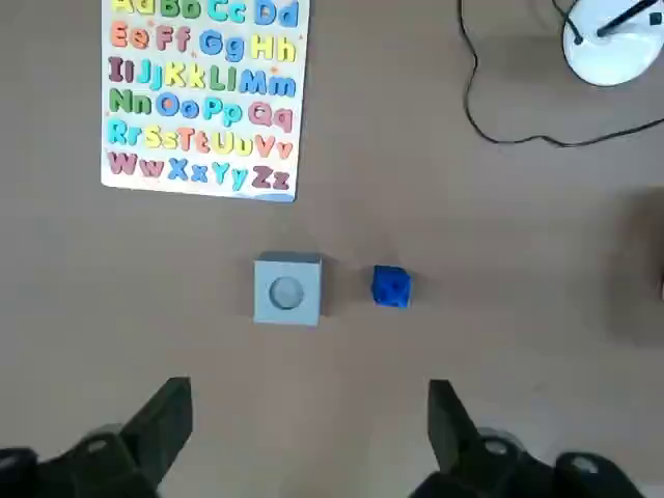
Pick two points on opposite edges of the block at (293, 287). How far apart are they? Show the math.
True size ≈ 9.3 cm
Edge pixels: (254, 286), (321, 289)
Apparent size = √((321 − 254)² + (289 − 286)²) = 67 px
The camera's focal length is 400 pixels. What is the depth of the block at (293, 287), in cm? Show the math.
Depth = focal length × true size ÷ apparent size = 400 × 9.3 ÷ 67 = 55.5 cm
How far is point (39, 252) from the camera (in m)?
0.641
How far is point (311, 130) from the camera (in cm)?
60.4
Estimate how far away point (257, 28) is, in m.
0.579
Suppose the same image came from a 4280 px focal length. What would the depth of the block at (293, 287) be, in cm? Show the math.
Depth = focal length × true size ÷ apparent size = 4280 × 9.3 ÷ 67 = 594.1 cm
